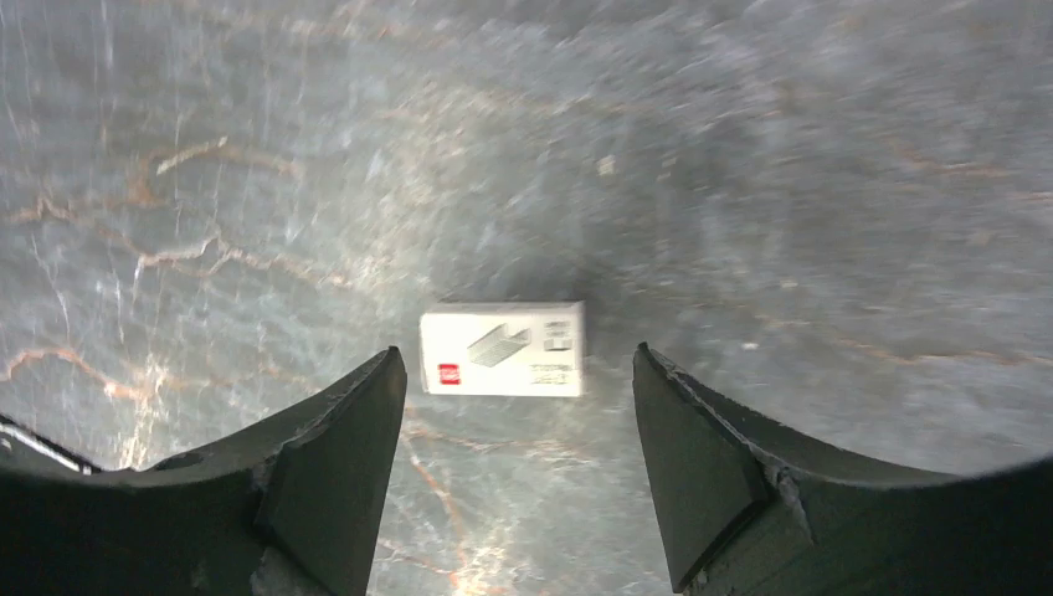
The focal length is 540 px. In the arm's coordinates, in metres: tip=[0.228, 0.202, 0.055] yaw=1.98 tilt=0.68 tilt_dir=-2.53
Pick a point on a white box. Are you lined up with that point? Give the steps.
White box: pixel (502, 348)
Where the gripper would land if lowered straight down: (533, 328)
Gap right in the image ≈ -0.011 m
Gap up in the image ≈ -0.007 m
Image right, in the arm's axes = (cos(yaw), sin(yaw)) = (cos(1.98), sin(1.98)) = (-0.398, 0.917)
Image up, in the arm's axes = (-sin(yaw), cos(yaw)) = (-0.917, -0.398)
Move = gap right × image right + gap up × image up = -0.011 × (-0.398, 0.917) + (-0.007) × (-0.917, -0.398) = (0.011, -0.007) m
Goal = tip + move = (0.228, 0.202) + (0.011, -0.007) = (0.239, 0.195) m
Length of the move = √(0.011² + (-0.007)²) = 0.013 m
Lined up (within 0.02 m)? 0.013 < 0.02, so yes
